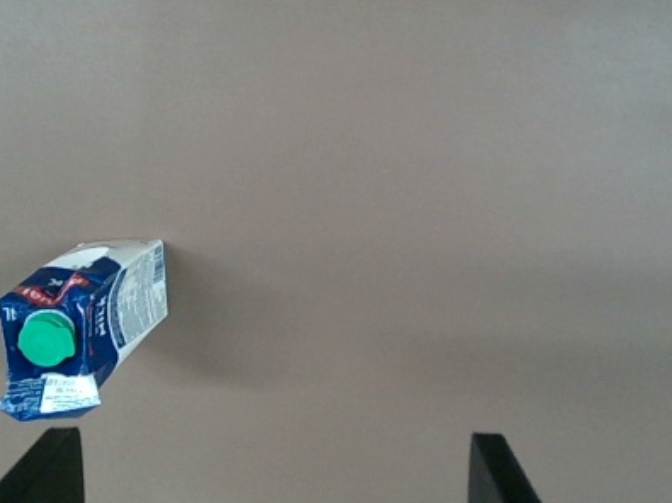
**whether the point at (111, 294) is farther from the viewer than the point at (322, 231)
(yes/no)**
No

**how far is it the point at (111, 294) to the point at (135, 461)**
Roughly 240 mm

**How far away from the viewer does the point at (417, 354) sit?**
Roughly 614 mm

